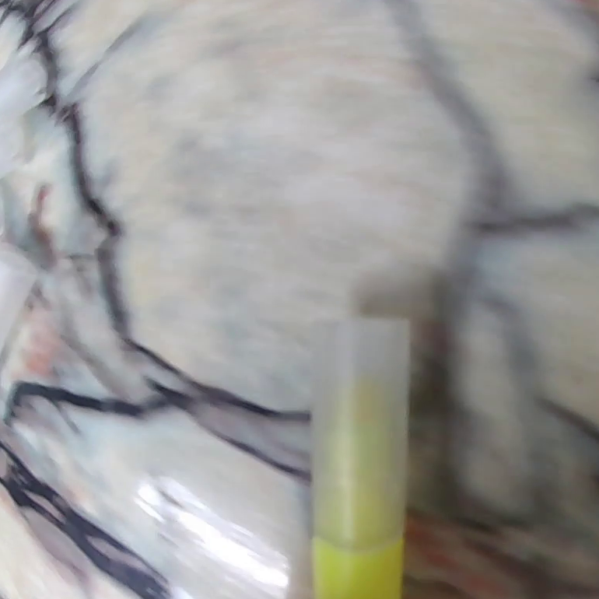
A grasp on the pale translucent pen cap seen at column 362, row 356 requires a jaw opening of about 1.5 cm.
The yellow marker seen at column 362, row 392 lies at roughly 8.1 cm from the camera.
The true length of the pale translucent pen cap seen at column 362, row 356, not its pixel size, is 3.6 cm.
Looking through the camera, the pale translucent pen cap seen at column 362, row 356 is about 8.2 cm away.
